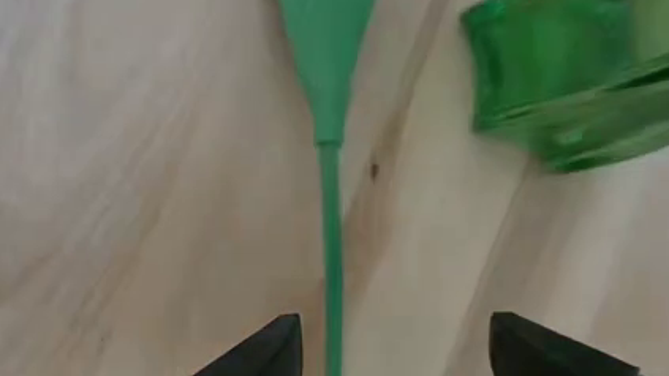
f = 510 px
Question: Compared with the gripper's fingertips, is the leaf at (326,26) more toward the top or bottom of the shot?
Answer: The leaf at (326,26) is nearer the top of the shot than the gripper's fingertips.

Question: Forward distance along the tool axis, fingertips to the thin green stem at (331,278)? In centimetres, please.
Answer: 3.6 centimetres along the approach axis.

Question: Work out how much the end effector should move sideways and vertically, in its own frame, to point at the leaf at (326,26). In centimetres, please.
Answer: It's 1.5 centimetres left and 6.5 centimetres up.

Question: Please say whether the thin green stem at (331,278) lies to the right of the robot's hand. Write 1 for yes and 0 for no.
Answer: 0

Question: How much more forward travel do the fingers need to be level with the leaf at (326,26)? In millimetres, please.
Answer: About 39 millimetres along the axis.

